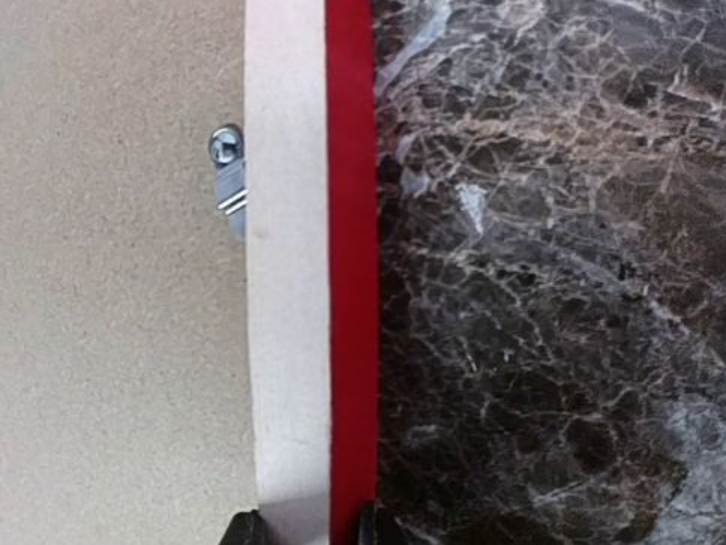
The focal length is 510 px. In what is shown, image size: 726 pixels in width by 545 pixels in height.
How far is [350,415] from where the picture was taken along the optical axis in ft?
0.28

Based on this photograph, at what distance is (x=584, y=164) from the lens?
0.263 ft

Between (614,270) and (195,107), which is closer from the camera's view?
(614,270)

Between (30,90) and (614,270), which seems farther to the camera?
(30,90)

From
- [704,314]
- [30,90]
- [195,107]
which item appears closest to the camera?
[704,314]

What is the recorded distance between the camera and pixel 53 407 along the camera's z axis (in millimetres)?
132

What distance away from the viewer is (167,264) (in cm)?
10.9

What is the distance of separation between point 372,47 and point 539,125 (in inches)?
1.35

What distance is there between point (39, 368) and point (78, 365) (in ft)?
0.07

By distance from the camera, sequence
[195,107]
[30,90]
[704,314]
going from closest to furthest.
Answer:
1. [704,314]
2. [195,107]
3. [30,90]

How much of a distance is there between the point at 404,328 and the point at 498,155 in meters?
0.04

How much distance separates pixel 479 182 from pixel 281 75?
39 millimetres

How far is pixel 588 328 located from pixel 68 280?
0.411ft

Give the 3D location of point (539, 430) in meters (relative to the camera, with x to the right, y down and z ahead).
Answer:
(0.032, 0.028, 0.086)

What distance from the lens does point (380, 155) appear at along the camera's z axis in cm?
9.5

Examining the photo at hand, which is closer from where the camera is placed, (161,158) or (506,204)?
(506,204)

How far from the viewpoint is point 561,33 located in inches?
3.12

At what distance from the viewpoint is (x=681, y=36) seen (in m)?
0.07

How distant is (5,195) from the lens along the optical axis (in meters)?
0.14

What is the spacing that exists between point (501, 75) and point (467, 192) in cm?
2.2

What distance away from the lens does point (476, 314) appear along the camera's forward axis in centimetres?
9.0

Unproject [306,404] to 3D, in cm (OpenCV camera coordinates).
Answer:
(-0.9, 2.2, 8.3)

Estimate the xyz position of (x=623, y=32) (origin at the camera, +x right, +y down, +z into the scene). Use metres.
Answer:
(0.046, -0.041, 0.075)
